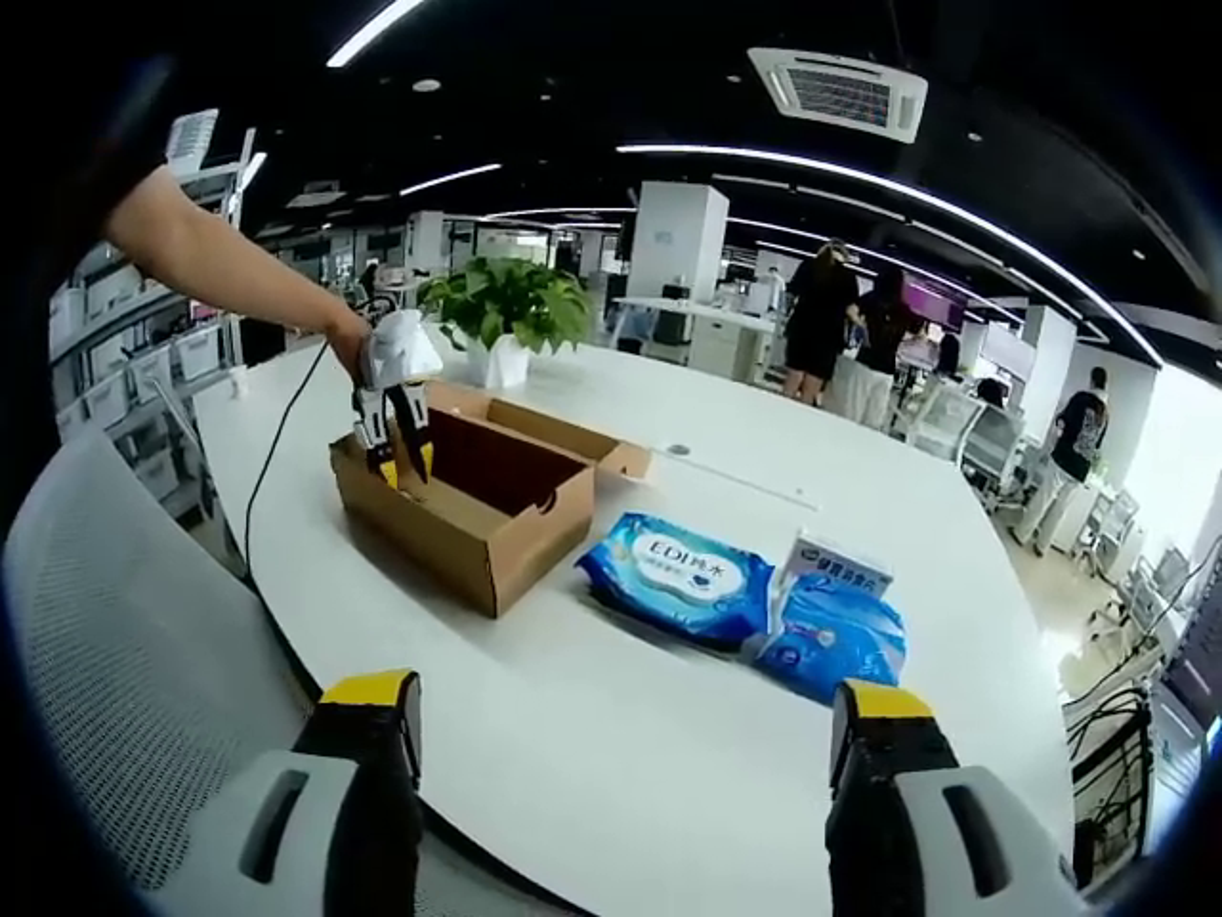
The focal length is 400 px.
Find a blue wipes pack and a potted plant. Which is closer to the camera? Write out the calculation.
Blue wipes pack: at (655, 572), depth ~ 36.0 cm
Potted plant: at (510, 306), depth ~ 73.0 cm
Compare the depths: 36.0 < 73.0
Closer: blue wipes pack
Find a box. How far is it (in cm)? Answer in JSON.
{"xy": [493, 553], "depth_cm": 29.6}
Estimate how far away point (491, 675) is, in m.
0.283
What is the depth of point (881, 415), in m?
2.505
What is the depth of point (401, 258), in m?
4.967
